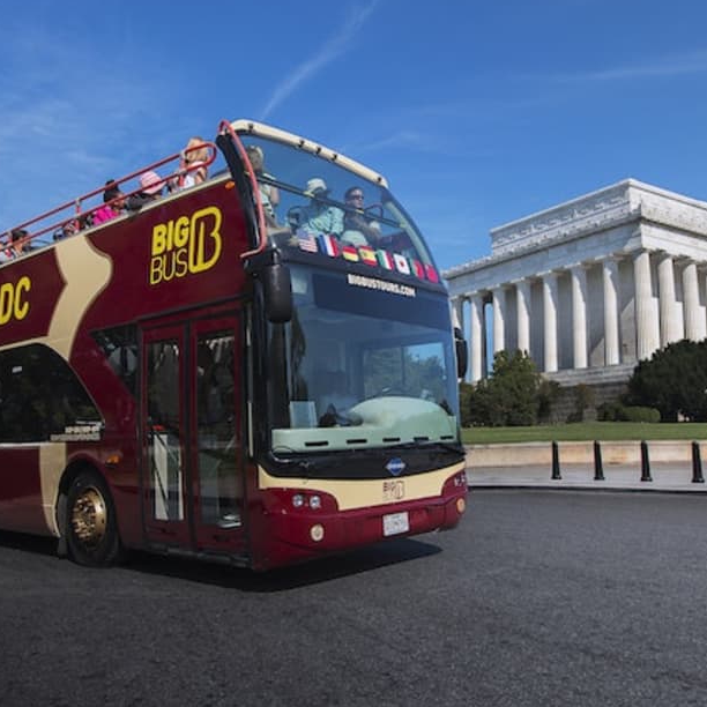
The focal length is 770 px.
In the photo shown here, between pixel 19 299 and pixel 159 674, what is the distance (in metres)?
6.19

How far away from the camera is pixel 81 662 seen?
15.5 feet

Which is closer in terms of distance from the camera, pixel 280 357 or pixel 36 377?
pixel 280 357

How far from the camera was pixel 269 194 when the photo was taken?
21.8 feet

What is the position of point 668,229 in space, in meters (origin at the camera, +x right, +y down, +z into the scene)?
(27.70, -10.93, 67.06)

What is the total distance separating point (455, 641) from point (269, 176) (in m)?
4.11

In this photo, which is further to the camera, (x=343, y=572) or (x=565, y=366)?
(x=565, y=366)

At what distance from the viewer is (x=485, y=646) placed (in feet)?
15.6

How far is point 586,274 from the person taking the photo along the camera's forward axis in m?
73.5

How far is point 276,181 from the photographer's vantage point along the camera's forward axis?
678cm

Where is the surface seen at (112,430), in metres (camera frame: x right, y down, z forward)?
(-2.35, 0.75, 7.55)

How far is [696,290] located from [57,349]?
71969mm

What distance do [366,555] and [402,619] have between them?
9.03 ft

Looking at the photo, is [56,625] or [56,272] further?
[56,272]

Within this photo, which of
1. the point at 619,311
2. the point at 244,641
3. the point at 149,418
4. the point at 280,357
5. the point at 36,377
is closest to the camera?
the point at 244,641

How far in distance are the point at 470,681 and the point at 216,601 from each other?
9.19 feet

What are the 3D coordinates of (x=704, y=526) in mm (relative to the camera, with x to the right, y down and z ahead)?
(4619, 2275, 9965)

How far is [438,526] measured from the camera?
7.09 m

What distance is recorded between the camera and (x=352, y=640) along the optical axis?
5010 mm

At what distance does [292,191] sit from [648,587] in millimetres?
4578

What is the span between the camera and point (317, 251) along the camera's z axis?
21.6 feet

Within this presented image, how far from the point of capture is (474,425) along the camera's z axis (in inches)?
1940

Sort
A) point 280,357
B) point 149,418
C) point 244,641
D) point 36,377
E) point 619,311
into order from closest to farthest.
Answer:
point 244,641
point 280,357
point 149,418
point 36,377
point 619,311
